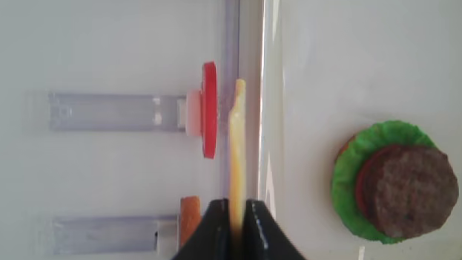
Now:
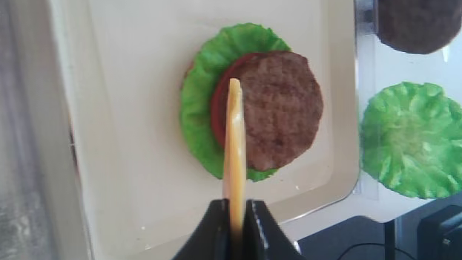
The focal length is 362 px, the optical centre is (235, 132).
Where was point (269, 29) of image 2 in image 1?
[416, 126]
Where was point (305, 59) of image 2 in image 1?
[445, 155]
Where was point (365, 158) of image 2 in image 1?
out of view
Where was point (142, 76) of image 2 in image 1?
[309, 148]
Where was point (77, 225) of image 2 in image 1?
hidden
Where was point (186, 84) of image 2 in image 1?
[340, 160]
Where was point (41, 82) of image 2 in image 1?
[247, 147]
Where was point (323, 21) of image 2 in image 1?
out of view
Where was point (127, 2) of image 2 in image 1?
[308, 98]
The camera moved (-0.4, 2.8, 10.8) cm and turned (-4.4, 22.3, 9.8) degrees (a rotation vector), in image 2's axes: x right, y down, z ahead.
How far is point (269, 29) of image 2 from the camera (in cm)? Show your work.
Match in image 1: (416, 126)
Lens distortion: small
With the camera's turn undone = (416, 126) rotated by (4.4, -22.3, -9.8) degrees = (258, 84)
Shift in y = 84 - 29 = 55 px
Pixels from centre = 84 - 132 = -48 px
Depth = (focal length * move down - pixels from centre * move ahead) / shift = (362 * 2.8 - (-48) * 10.8) / 55 = (1013.6 - (-518.4)) / 55 = 1532 / 55 = 27.9 cm
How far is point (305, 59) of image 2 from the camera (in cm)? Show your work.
Match in image 1: (445, 155)
Lens distortion: small
With the camera's turn undone = (445, 155) rotated by (4.4, -22.3, -9.8) degrees = (284, 105)
Shift in y = 105 - 59 = 46 px
Pixels from centre = 105 - 132 = -27 px
Depth = (focal length * move down - pixels from centre * move ahead) / shift = (362 * 2.8 - (-27) * 10.8) / 46 = (1013.6 - (-291.6)) / 46 = 1305.2 / 46 = 28.4 cm
